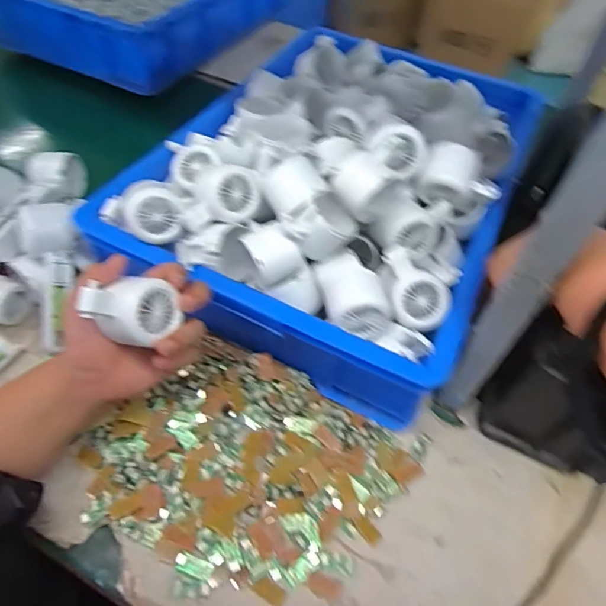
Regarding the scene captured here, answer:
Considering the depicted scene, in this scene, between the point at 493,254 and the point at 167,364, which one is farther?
the point at 493,254

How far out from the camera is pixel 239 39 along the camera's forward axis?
108.0cm

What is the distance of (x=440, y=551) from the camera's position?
43.1 centimetres

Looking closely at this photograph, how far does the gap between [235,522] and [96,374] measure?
0.597 ft

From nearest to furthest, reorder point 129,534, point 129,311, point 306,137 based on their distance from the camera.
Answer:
point 129,311
point 129,534
point 306,137

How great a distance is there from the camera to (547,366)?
1.291ft

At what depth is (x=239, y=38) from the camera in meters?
1.078

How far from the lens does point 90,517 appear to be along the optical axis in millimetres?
424

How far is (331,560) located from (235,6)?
1026 millimetres

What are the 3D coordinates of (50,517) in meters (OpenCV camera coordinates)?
(-0.231, 0.196, 0.426)

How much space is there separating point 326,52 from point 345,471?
1.870ft

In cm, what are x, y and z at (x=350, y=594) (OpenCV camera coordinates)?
(4.1, 25.3, 40.4)

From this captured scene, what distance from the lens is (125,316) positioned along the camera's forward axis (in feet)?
1.225

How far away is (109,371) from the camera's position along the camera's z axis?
1.325 feet

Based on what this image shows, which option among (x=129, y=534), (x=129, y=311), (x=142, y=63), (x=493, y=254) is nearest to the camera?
(x=129, y=311)

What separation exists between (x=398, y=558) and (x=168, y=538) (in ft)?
0.684

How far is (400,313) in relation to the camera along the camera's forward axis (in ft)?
1.470

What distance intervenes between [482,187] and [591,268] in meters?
0.203

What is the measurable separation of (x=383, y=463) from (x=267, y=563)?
142mm

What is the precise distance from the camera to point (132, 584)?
1.300ft

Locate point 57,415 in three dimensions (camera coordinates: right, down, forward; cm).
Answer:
(-20.8, 9.5, 39.6)

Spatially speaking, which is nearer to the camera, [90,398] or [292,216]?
[90,398]

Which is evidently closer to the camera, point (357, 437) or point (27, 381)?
point (27, 381)
